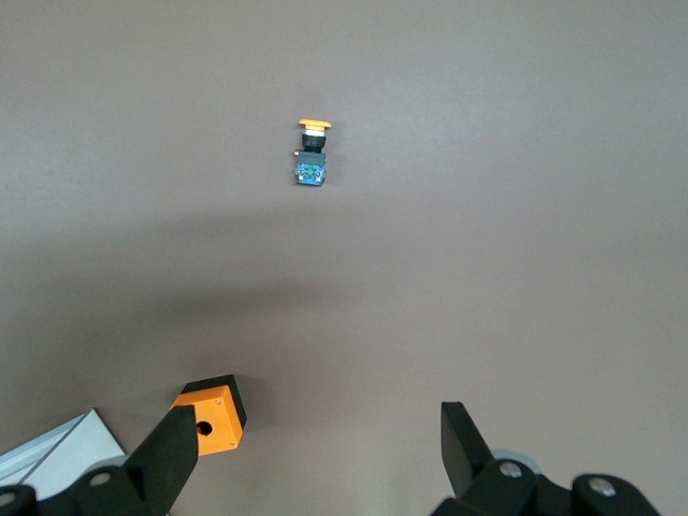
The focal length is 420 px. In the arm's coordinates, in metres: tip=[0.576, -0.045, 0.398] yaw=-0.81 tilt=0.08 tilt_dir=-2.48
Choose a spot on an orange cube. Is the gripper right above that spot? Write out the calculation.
Orange cube: pixel (210, 414)
Spot straight below the gripper: (337, 244)
Offset right in the picture ≈ -0.168 m
Offset up in the picture ≈ -0.209 m
Picture right, in the arm's axes = (cos(yaw), sin(yaw)) = (cos(-0.81), sin(-0.81)) = (0.689, -0.724)
Picture up, in the arm's axes = (-sin(yaw), cos(yaw)) = (0.724, 0.689)
Move = offset right × picture right + offset up × picture up = -0.168 × (0.689, -0.724) + (-0.209) × (0.724, 0.689) = (-0.267, -0.022) m
Goal = tip + move = (0.576, -0.045) + (-0.267, -0.022) = (0.309, -0.067) m
Distance to move = √((-0.267)² + (-0.022)²) = 0.268 m
Lined up (within 0.02 m)? 0.268 ≥ 0.02, so no
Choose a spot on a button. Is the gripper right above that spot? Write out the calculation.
Button: pixel (313, 149)
Spot straight below the gripper: (337, 244)
Offset right in the picture ≈ -0.027 m
Offset up in the picture ≈ 0.122 m
Picture right, in the arm's axes = (cos(yaw), sin(yaw)) = (cos(-0.81), sin(-0.81)) = (0.689, -0.724)
Picture up, in the arm's axes = (-sin(yaw), cos(yaw)) = (0.724, 0.689)
Move = offset right × picture right + offset up × picture up = -0.027 × (0.689, -0.724) + 0.122 × (0.724, 0.689) = (0.070, 0.104) m
Goal = tip + move = (0.576, -0.045) + (0.070, 0.104) = (0.646, 0.059) m
Distance to move = √(0.070² + 0.104²) = 0.125 m
Lined up (within 0.02 m)? 0.125 ≥ 0.02, so no
